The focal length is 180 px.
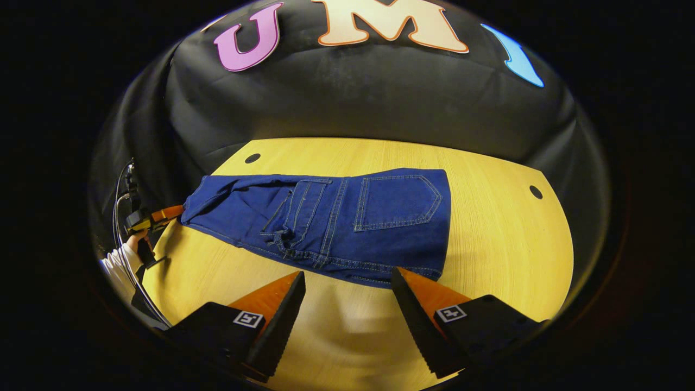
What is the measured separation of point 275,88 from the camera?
38.2cm

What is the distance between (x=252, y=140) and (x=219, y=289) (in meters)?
0.608

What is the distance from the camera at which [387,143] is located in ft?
1.542

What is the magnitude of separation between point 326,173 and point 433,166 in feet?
0.851

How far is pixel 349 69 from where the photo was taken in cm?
31.0

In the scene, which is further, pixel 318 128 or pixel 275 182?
pixel 318 128

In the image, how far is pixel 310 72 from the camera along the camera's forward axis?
1.086 feet

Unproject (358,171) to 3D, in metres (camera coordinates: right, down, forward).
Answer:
(0.021, -0.072, 0.390)

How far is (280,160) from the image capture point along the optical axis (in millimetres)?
462

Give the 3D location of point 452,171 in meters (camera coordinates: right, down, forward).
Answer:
(0.245, -0.076, 0.358)

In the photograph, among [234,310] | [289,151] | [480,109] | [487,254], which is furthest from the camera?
[289,151]

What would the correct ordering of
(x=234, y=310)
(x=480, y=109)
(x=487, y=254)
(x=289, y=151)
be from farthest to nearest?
(x=289, y=151)
(x=480, y=109)
(x=487, y=254)
(x=234, y=310)

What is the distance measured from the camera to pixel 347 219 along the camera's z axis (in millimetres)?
240

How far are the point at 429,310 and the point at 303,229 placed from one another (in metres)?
0.200

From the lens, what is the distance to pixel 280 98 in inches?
16.25

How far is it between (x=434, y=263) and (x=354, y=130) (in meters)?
0.447

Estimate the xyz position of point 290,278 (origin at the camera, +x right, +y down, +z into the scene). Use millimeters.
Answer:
(-51, 77, 130)

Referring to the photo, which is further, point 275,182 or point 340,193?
point 275,182

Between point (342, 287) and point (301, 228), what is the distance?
0.369 feet

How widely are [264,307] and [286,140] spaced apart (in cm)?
58.4

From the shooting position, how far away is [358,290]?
208mm

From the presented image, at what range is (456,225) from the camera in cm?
25.8
